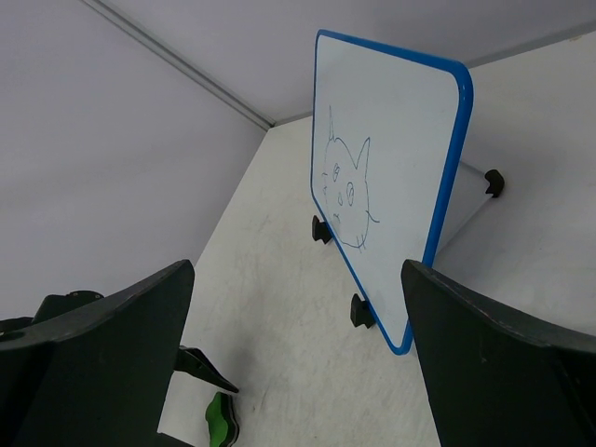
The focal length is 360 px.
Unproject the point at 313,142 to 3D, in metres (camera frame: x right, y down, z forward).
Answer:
(0.019, -0.113, 0.481)

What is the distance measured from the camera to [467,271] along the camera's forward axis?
0.980 ft

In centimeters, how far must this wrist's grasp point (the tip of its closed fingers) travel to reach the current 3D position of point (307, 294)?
31.9

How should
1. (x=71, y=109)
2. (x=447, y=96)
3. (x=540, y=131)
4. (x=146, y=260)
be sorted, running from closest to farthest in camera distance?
(x=447, y=96), (x=540, y=131), (x=71, y=109), (x=146, y=260)

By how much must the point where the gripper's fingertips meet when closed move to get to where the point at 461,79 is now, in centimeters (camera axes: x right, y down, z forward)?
(8.2, -9.1, 2.9)

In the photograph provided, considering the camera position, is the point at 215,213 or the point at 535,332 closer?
the point at 535,332

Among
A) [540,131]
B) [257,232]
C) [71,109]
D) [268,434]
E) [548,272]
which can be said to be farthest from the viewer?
[71,109]

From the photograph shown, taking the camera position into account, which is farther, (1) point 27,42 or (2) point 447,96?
(1) point 27,42

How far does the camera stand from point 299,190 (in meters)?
0.625

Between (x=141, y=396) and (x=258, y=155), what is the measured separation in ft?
2.750

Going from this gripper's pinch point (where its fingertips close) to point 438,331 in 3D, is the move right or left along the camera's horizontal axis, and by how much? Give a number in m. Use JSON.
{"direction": "right", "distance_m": 0.046}

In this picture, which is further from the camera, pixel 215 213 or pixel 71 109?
pixel 215 213

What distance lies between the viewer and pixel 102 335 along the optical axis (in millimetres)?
84

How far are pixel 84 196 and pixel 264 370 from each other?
615mm

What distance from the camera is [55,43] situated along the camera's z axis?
749 mm

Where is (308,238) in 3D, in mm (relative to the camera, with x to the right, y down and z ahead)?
(14, 15, 526)

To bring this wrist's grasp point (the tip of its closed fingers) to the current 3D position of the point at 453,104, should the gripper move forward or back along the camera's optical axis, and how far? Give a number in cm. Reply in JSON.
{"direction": "forward", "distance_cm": 3.6}

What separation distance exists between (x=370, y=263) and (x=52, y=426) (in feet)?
0.909

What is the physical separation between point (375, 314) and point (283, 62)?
51.4 centimetres

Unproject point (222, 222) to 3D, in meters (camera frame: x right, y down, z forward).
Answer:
(-0.187, -0.016, 0.884)

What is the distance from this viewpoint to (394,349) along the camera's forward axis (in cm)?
28.6

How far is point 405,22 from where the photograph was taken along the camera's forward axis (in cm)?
44.3

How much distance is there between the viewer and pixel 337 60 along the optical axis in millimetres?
358

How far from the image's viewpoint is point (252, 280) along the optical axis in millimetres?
601

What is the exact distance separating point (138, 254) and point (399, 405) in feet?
2.473

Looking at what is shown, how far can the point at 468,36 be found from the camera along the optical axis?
0.417 m

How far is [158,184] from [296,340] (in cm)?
60.4
